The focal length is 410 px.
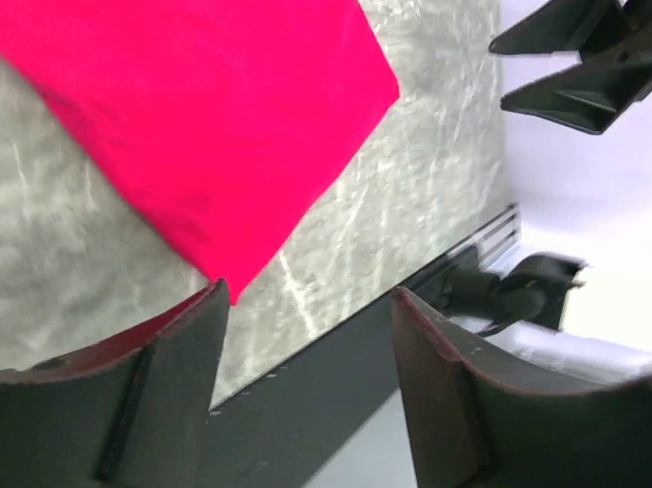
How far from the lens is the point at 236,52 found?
0.264 meters

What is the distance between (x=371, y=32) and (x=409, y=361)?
12.75 inches

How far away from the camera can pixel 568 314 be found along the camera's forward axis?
1.380 ft

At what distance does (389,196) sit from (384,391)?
211mm

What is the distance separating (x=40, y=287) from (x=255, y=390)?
0.543 feet

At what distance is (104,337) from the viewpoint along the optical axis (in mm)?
225

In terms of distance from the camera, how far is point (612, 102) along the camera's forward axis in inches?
11.46

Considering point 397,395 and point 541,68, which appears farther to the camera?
point 541,68

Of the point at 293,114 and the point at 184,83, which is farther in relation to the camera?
the point at 293,114

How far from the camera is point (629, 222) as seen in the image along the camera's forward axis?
62.1 centimetres

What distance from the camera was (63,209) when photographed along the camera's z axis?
8.10 inches

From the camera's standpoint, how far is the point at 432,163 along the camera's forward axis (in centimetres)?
48.8

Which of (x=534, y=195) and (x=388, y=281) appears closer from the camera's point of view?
(x=388, y=281)

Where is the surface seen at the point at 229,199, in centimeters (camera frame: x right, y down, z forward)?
(-6.4, -3.0, 26.7)

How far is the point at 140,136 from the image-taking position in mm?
224

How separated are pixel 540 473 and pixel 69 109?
236 millimetres

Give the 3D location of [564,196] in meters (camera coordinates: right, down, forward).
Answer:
(0.398, -0.079, 0.671)

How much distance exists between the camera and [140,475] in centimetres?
8.2

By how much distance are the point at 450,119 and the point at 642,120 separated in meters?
0.294

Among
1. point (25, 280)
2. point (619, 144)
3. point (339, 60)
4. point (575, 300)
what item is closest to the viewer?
point (25, 280)

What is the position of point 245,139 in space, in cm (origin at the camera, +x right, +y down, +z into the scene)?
(-5.4, -7.1, 27.5)

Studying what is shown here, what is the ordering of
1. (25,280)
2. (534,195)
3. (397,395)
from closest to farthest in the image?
(25,280) < (397,395) < (534,195)

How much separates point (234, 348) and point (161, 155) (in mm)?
143
